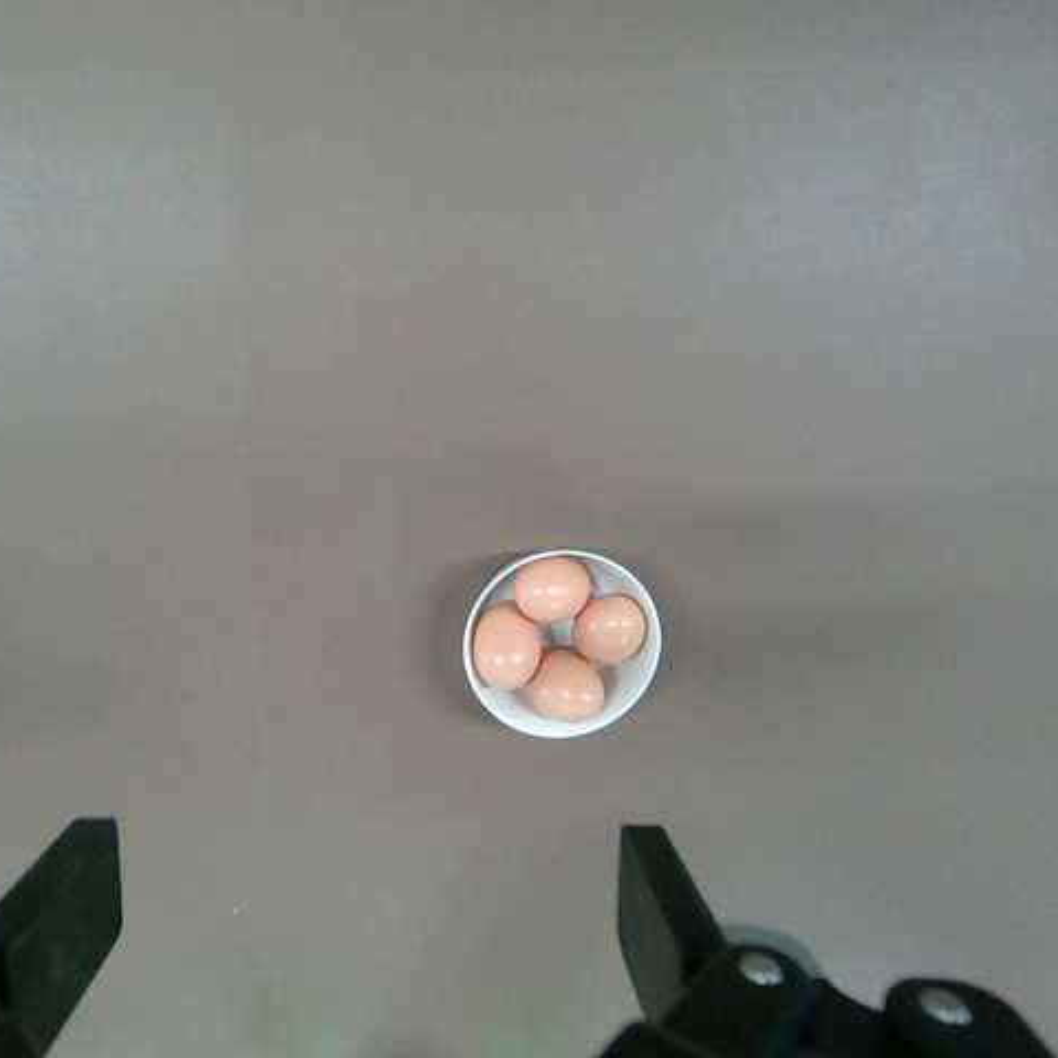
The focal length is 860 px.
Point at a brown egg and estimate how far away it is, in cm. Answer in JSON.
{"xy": [567, 688], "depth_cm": 50.5}
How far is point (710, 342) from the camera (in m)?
0.514
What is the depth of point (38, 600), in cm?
53.4
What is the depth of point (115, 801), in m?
0.567
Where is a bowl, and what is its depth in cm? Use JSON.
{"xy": [627, 682], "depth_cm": 52.3}
